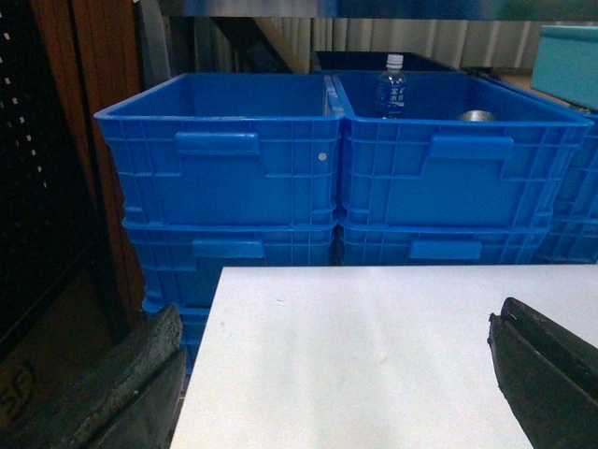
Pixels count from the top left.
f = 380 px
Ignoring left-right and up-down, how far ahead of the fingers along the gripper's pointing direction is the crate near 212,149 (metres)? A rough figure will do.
~0.38 m.
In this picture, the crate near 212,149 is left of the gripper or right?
Left.
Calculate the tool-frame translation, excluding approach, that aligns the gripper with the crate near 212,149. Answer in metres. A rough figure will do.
Left 0.12 m; down 0.08 m.
